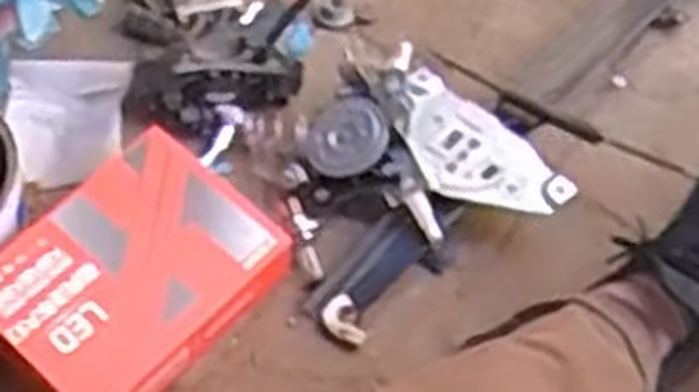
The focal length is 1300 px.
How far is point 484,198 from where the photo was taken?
41.32 inches

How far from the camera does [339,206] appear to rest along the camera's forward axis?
1.059 metres

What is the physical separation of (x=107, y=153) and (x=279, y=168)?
0.144 metres

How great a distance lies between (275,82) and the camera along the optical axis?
3.613 feet

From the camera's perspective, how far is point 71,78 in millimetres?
1108

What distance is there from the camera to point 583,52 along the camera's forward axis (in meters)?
1.137

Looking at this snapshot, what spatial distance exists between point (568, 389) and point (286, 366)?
23.8 cm

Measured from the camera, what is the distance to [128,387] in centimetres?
93.5

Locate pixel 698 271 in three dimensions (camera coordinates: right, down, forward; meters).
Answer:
(0.224, 0.048, 0.898)

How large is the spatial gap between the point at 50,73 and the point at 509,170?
0.397 metres

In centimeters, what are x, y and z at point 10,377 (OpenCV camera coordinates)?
(-25.2, 13.7, 96.0)

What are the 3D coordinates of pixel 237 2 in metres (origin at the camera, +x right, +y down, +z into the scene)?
(-0.099, -0.171, 1.149)

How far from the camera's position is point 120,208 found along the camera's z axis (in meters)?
0.998

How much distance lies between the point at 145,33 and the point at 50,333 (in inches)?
12.31

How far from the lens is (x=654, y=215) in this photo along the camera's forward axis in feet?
3.498

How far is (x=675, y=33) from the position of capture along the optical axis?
1.187 m

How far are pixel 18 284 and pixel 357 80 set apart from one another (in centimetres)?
32.6

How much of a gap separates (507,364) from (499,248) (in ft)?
0.760
